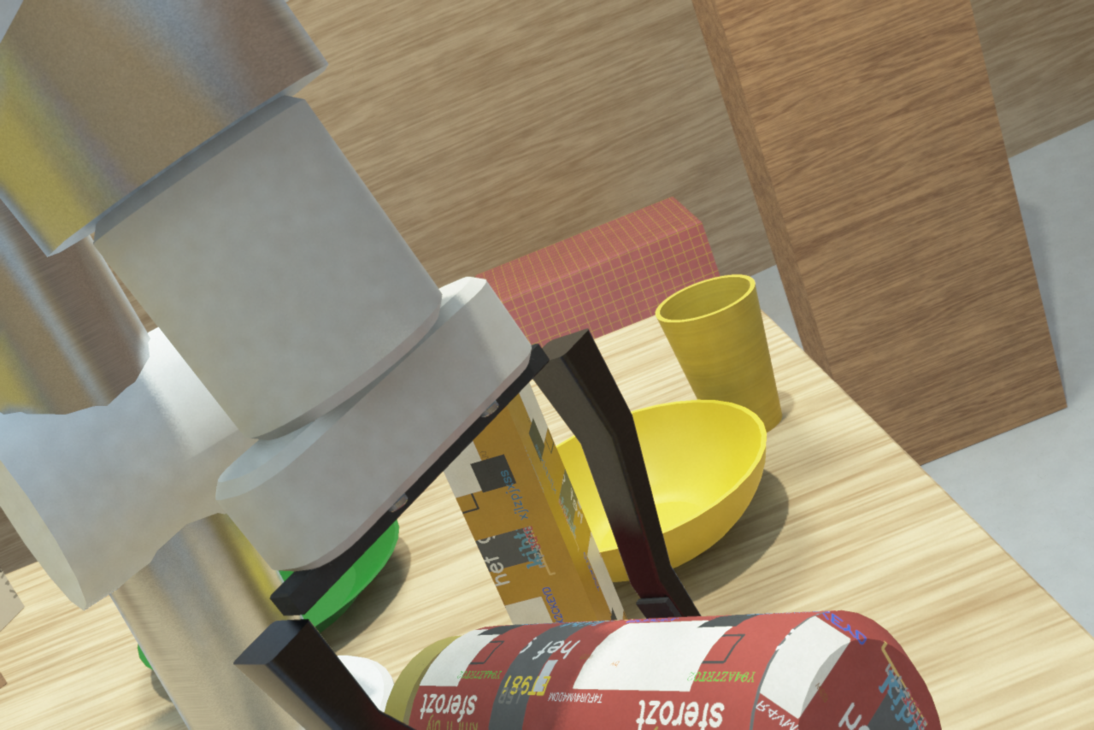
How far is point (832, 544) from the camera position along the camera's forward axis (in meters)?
0.641

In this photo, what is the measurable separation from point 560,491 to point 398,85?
2.953 meters

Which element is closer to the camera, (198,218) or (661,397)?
(198,218)

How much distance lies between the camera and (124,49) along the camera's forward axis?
8.65 inches

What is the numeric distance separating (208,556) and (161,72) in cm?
35.9

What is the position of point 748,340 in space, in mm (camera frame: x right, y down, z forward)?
(126, -15, 755)

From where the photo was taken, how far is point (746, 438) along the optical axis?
0.712m

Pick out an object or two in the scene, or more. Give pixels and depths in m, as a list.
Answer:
- cup (723, 344): 0.750 m

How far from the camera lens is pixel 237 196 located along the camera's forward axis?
23.6cm

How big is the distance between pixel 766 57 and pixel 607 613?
1.719 meters

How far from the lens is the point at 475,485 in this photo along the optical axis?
0.534 m

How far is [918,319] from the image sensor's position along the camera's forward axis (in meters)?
2.316

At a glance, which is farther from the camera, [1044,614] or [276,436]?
[1044,614]

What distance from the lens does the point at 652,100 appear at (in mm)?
3547

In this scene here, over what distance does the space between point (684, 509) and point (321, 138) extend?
50.6 centimetres

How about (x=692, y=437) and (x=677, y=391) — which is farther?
(x=677, y=391)

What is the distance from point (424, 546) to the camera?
2.673ft

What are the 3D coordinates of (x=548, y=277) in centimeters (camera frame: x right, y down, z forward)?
(0.3, -22.5, 309.5)
